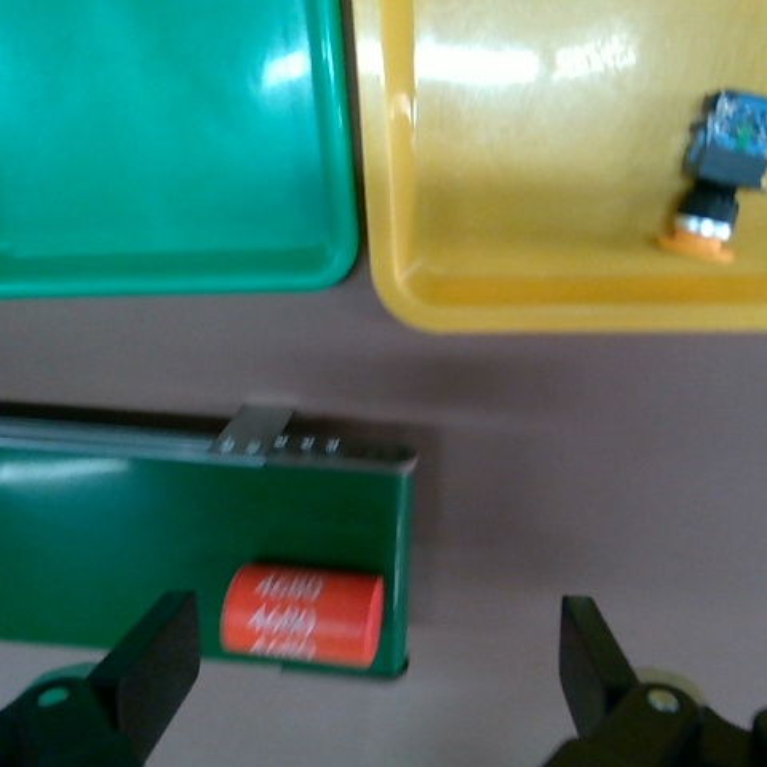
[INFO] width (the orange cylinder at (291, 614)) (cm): 5
